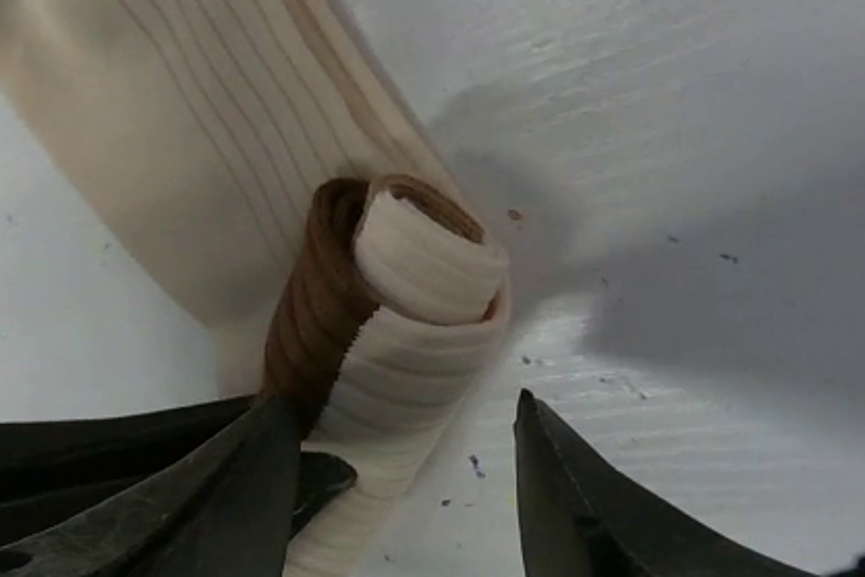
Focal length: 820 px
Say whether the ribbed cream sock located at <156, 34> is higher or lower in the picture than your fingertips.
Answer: The ribbed cream sock located at <156, 34> is higher in the picture.
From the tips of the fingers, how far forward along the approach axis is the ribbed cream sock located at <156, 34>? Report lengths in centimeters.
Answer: About 6.2 cm along the axis.
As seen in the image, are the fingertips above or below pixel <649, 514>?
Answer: The fingertips appear above pixel <649, 514> in the image.
